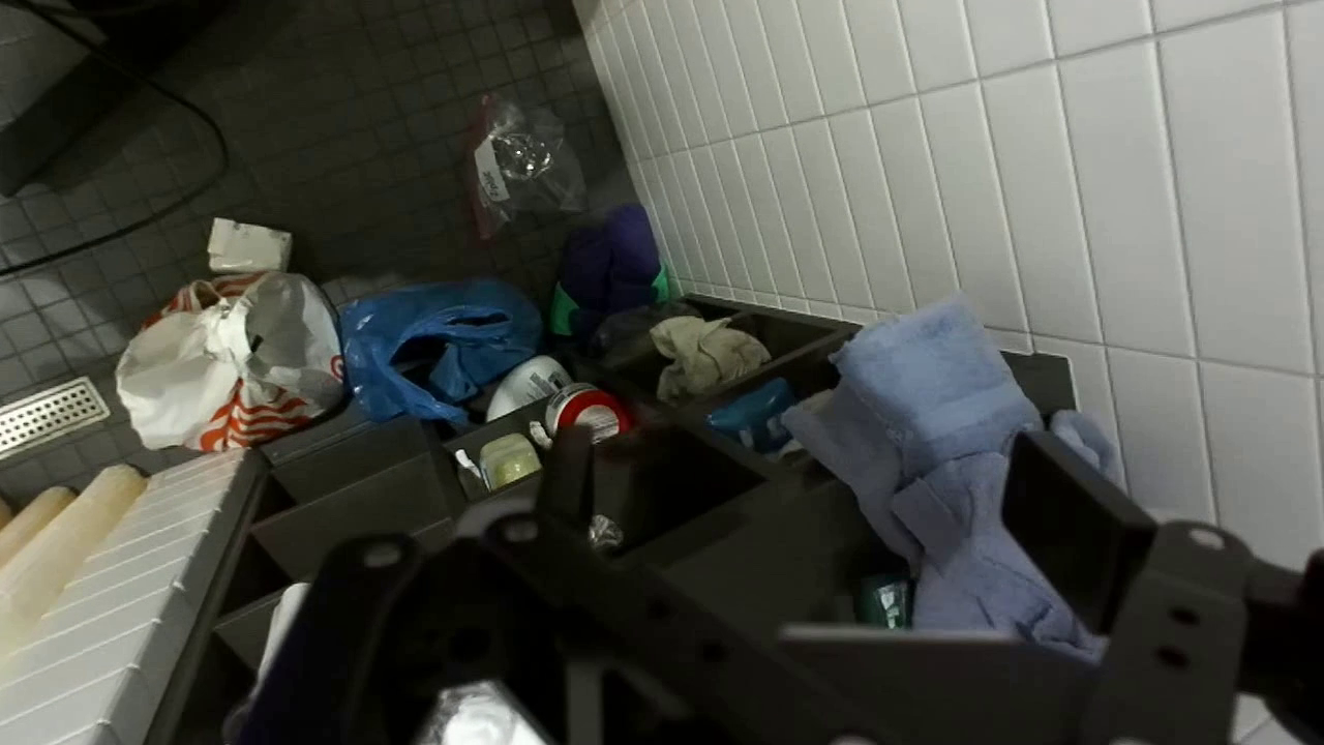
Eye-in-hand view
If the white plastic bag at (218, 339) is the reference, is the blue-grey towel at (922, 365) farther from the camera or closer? closer
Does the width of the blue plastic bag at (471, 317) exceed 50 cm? no
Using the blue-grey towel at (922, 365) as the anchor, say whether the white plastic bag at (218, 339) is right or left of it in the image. left
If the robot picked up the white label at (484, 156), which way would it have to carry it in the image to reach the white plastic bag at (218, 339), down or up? down
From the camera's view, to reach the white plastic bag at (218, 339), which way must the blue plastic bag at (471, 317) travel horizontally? left
